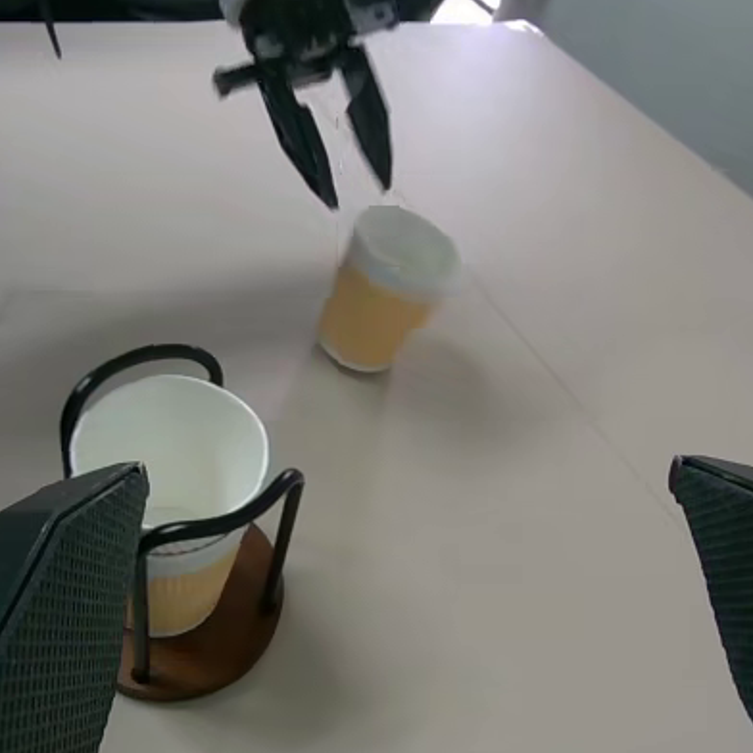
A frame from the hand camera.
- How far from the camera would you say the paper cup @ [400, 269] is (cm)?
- Approximately 42.4 cm.
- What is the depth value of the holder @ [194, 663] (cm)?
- The holder @ [194, 663] sits about 33.5 cm away.
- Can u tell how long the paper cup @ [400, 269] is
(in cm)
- It comes to about 10.1 cm.
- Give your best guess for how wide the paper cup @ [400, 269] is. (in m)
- Looks like 0.059 m.
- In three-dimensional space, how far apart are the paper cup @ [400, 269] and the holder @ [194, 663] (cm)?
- About 23.1 cm apart.
